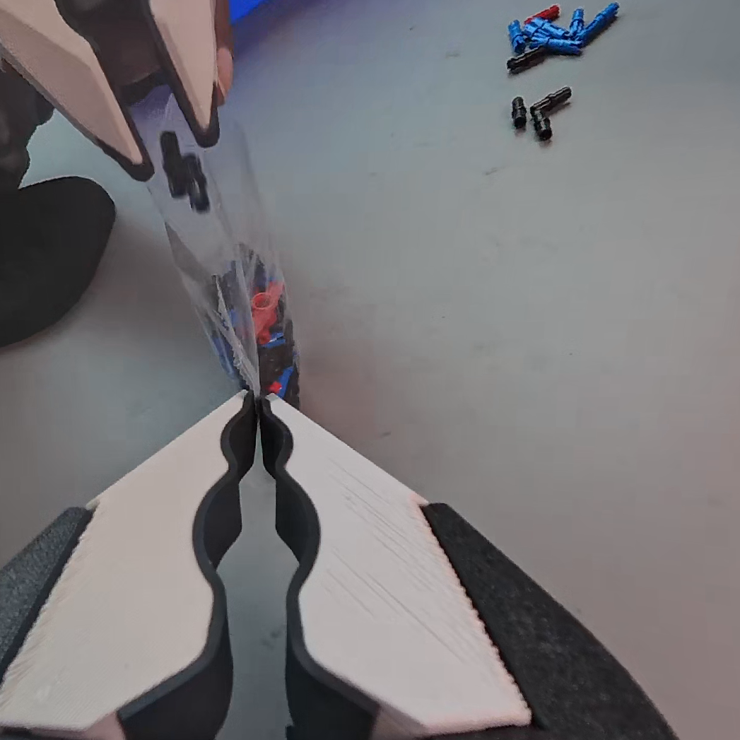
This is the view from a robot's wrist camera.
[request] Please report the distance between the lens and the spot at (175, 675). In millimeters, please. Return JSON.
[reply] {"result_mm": 60}
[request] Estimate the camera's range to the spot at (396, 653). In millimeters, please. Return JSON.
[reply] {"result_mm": 69}
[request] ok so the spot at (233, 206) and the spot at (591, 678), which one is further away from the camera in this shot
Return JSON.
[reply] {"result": "spot at (233, 206)"}
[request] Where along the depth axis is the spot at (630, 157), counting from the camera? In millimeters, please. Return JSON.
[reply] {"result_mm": 256}
